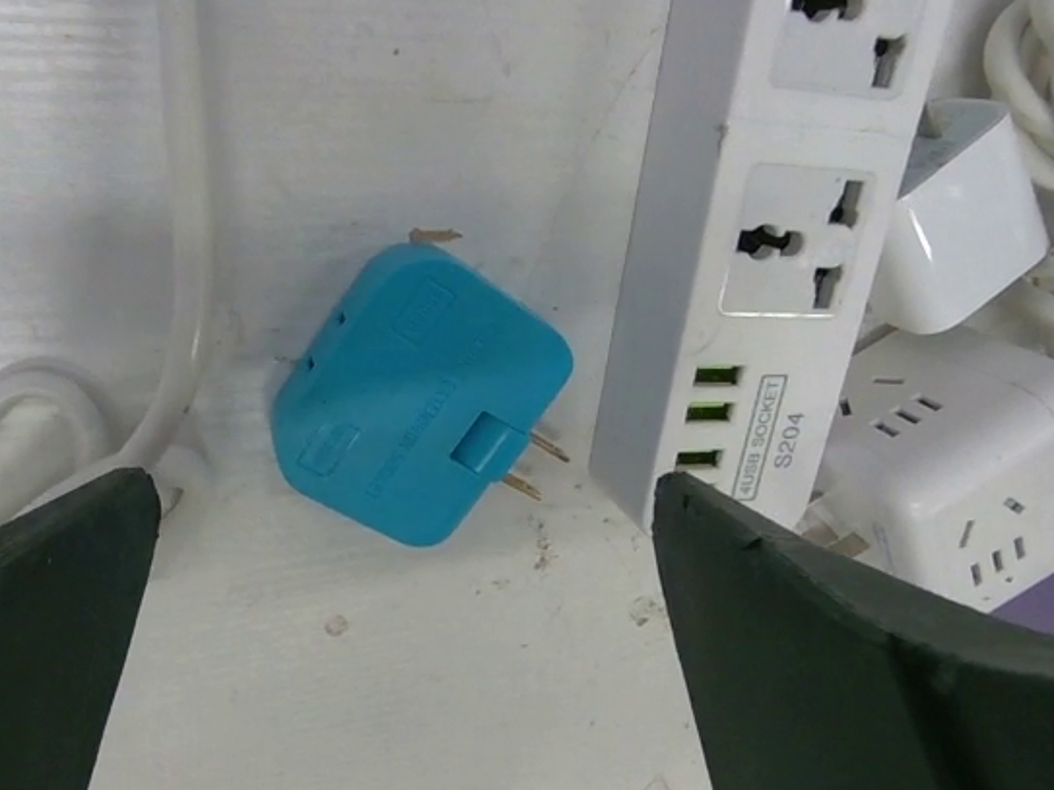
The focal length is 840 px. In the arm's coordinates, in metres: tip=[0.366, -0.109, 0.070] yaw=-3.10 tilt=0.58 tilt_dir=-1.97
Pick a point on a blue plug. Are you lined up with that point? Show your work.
Blue plug: at (418, 400)
Spot straight below the gripper: (357, 397)
Offset right in the picture: about 0.015 m
Offset up in the picture: about -0.003 m
Picture right, in the arm's axes = (cos(yaw), sin(yaw)) = (cos(-3.10), sin(-3.10)) = (-0.999, -0.042)
Picture up, in the arm's axes = (-sin(yaw), cos(yaw)) = (0.042, -0.999)
Move = offset right * picture right + offset up * picture up = 0.015 * (-0.999, -0.042) + (-0.003) * (0.042, -0.999) = (-0.015, 0.002) m
Goal = tip + move = (0.366, -0.109) + (-0.015, 0.002) = (0.351, -0.107) m
Distance to move = sqrt((-0.015)^2 + 0.002^2) = 0.015 m
Lined up (within 0.02 m)? 0.015 < 0.02, so yes
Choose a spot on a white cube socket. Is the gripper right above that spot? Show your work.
White cube socket: at (973, 468)
Spot straight below the gripper: (357, 397)
Offset right in the picture: about 0.137 m
Offset up in the picture: about -0.017 m
Picture right, in the arm's axes = (cos(yaw), sin(yaw)) = (cos(-3.10), sin(-3.10)) = (-0.999, -0.042)
Picture up, in the arm's axes = (-sin(yaw), cos(yaw)) = (0.042, -0.999)
Move = offset right * picture right + offset up * picture up = 0.137 * (-0.999, -0.042) + (-0.017) * (0.042, -0.999) = (-0.138, 0.011) m
Goal = tip + move = (0.366, -0.109) + (-0.138, 0.011) = (0.228, -0.098) m
Distance to move = sqrt((-0.138)^2 + 0.011^2) = 0.138 m
Lined up (within 0.02 m)? 0.138 >= 0.02, so no
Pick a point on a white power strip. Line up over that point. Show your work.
White power strip: at (777, 206)
Spot straight below the gripper: (357, 397)
Offset right in the picture: about 0.092 m
Offset up in the picture: about 0.041 m
Picture right, in the arm's axes = (cos(yaw), sin(yaw)) = (cos(-3.10), sin(-3.10)) = (-0.999, -0.042)
Picture up, in the arm's axes = (-sin(yaw), cos(yaw)) = (0.042, -0.999)
Move = offset right * picture right + offset up * picture up = 0.092 * (-0.999, -0.042) + 0.041 * (0.042, -0.999) = (-0.090, -0.045) m
Goal = tip + move = (0.366, -0.109) + (-0.090, -0.045) = (0.276, -0.154) m
Distance to move = sqrt((-0.090)^2 + (-0.045)^2) = 0.101 m
Lined up already (within 0.02 m)? 0.101 >= 0.02, so no
